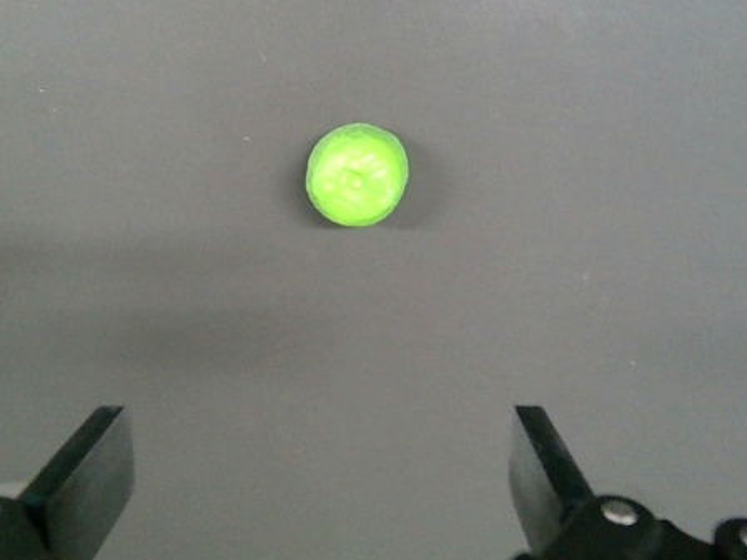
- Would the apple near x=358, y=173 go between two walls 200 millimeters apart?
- Yes.
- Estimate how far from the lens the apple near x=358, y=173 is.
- Around 44.1 centimeters.
